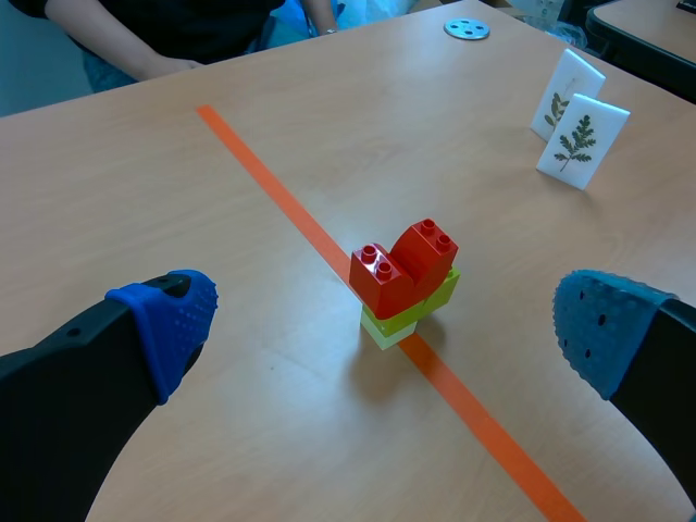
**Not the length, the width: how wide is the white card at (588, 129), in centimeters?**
The physical width of the white card at (588, 129) comes out to 5.5 cm.

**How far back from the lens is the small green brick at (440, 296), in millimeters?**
The range from the camera to the small green brick at (440, 296) is 311 mm.

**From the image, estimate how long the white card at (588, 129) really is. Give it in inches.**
Tip to tip, the white card at (588, 129) measures about 3.3 in.

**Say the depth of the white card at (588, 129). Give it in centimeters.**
Measured from the camera, the white card at (588, 129) is 42.9 cm away.

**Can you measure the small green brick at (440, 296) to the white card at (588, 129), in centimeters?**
The small green brick at (440, 296) and the white card at (588, 129) are 26.6 cm apart.

